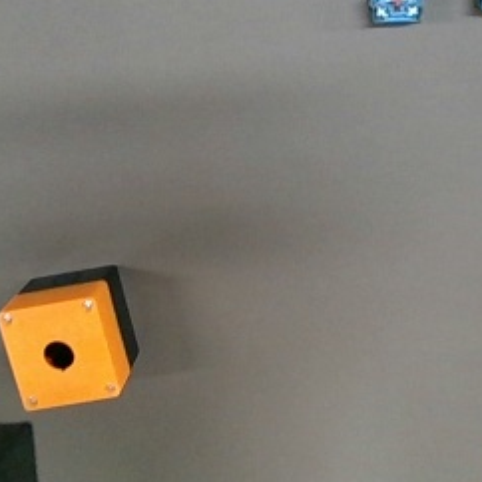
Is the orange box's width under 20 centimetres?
yes
